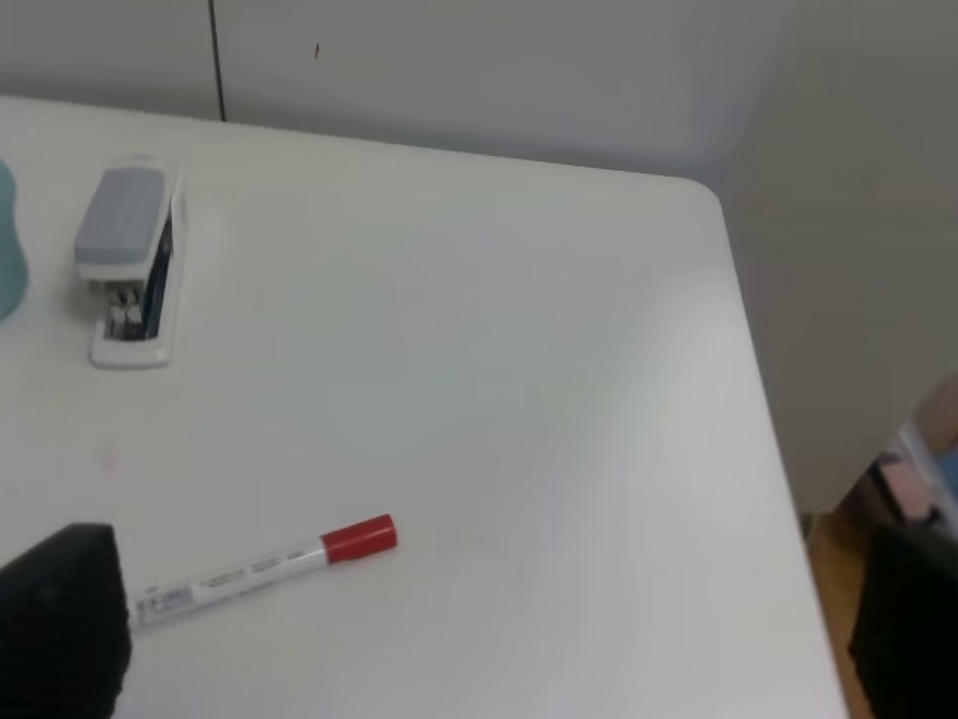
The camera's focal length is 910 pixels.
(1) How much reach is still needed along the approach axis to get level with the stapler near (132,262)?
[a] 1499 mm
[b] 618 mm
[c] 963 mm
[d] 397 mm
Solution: [d]
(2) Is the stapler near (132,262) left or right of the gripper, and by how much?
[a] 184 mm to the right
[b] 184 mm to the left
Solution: [b]
